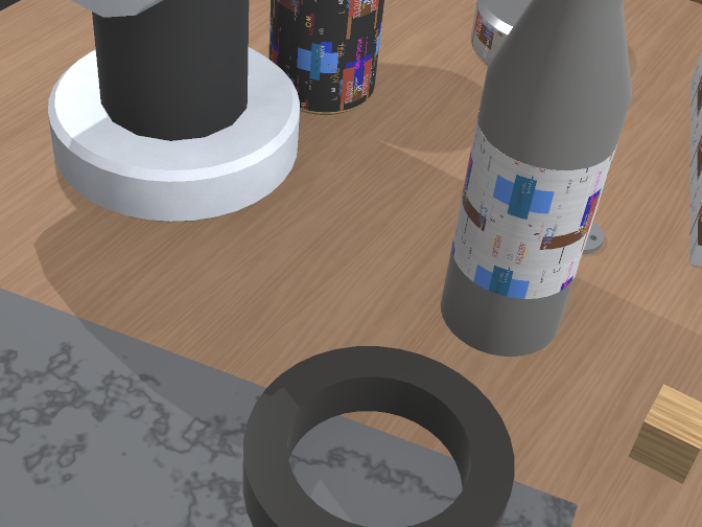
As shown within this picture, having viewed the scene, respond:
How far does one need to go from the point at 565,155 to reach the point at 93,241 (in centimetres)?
25.2

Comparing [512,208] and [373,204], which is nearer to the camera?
[512,208]

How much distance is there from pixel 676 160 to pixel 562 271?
197 mm

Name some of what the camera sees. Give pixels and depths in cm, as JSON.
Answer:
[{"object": "block", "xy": [673, 433], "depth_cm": 45.7}]

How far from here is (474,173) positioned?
464mm

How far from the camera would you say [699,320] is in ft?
1.784

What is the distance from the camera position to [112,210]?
56.1 centimetres

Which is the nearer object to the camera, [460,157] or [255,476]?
[255,476]

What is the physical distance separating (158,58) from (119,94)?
0.038 metres

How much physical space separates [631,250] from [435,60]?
0.650 ft

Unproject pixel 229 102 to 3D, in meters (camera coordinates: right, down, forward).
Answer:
(-0.064, -0.084, 0.561)

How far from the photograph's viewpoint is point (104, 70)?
1.801 feet

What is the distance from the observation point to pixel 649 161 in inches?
25.07

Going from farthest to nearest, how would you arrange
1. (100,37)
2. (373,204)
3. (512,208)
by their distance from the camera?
(373,204), (100,37), (512,208)

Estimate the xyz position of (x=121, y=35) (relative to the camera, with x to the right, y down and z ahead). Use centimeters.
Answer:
(-11.2, -11.2, 52.1)

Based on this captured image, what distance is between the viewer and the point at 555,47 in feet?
1.344

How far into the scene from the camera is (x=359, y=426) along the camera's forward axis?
47.7 cm

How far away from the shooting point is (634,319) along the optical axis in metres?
0.541
